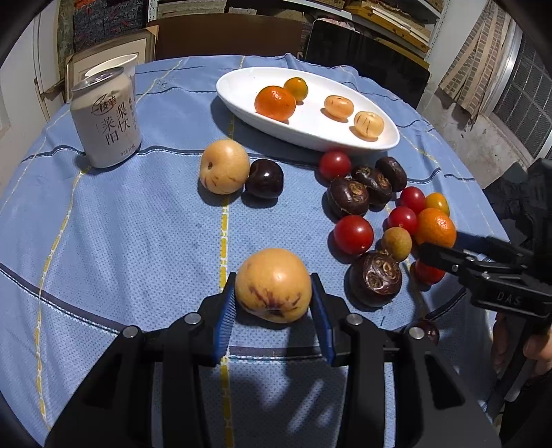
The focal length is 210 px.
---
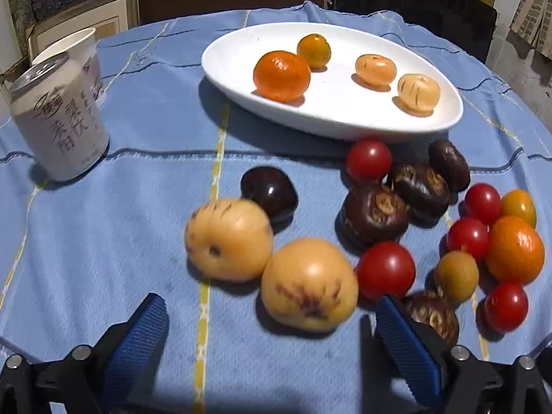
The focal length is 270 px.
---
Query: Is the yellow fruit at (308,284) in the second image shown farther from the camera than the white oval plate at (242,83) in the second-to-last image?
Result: No
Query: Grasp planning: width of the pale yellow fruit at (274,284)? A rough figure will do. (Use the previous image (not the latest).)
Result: Around 38 mm
